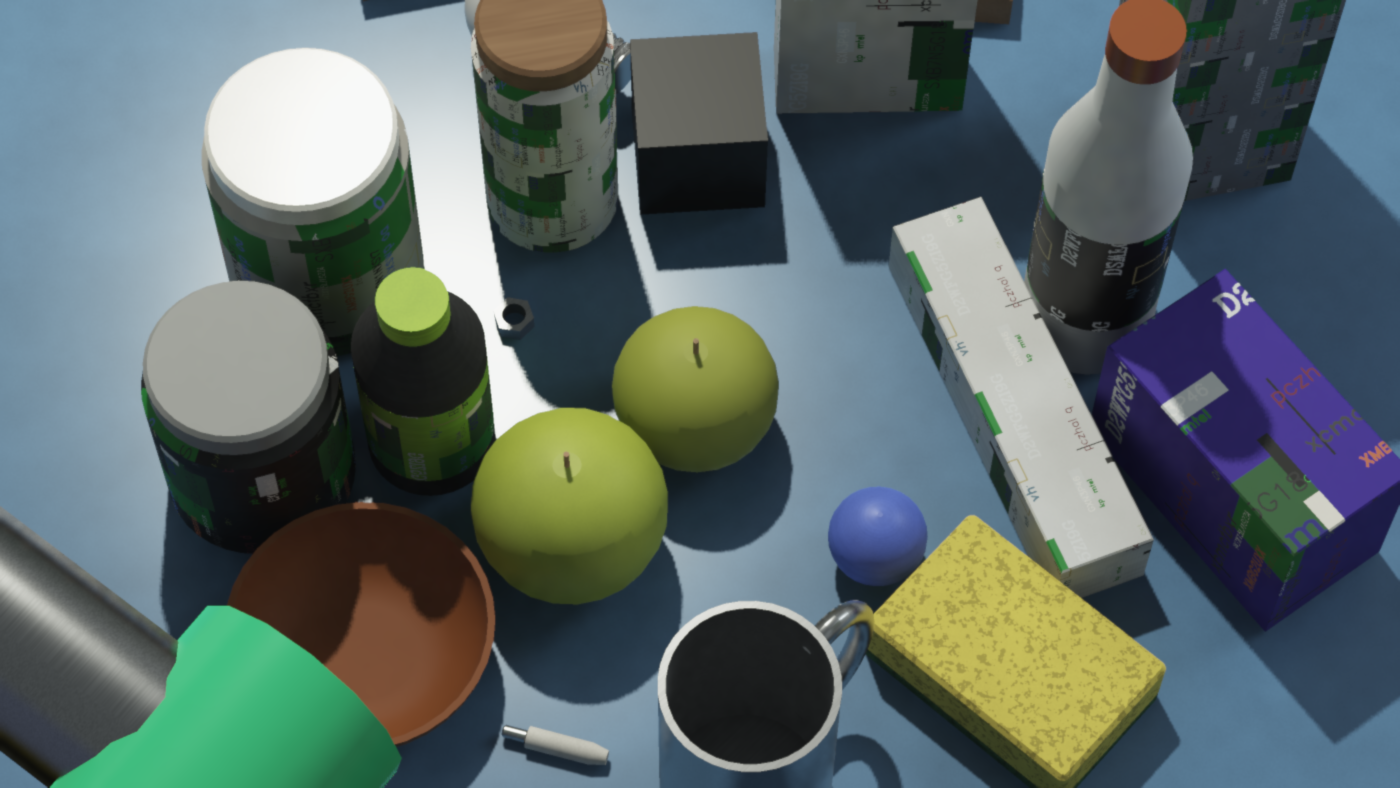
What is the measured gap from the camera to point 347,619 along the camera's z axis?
144.9 centimetres

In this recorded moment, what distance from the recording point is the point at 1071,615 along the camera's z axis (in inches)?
55.92

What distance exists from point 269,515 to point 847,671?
0.832 feet

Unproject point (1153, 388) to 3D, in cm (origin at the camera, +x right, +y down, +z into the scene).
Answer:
(19.1, -0.2, 141.9)

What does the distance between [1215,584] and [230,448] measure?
428 mm

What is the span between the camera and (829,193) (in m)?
1.554

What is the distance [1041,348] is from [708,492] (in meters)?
0.159

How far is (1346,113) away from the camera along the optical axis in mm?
1576

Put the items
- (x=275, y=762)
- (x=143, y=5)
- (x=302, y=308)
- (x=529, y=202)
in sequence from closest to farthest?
(x=275, y=762), (x=302, y=308), (x=529, y=202), (x=143, y=5)

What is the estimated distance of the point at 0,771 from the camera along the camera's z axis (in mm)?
1420

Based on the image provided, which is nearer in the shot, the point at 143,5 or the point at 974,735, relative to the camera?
the point at 974,735

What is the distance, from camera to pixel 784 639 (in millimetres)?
1351

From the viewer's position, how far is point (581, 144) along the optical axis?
145.9cm

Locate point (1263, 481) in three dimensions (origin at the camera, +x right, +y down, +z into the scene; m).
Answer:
(0.234, 0.036, 1.399)

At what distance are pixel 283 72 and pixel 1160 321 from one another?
38.7 cm

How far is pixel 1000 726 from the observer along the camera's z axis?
1397mm

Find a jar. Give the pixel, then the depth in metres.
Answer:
[312, 183], 1.405 metres

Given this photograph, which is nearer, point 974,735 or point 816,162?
point 974,735
